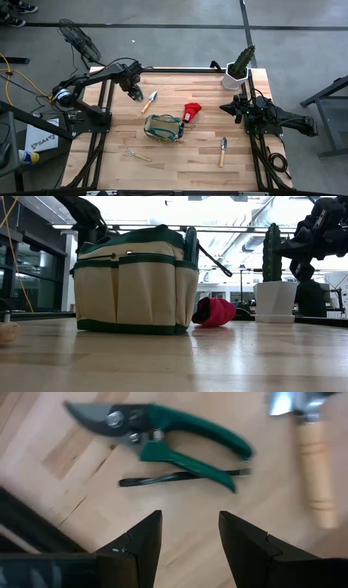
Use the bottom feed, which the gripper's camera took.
Estimate the distance from the fingertips to the thin black strap at (x=179, y=478).
About 6.4 cm straight-line.

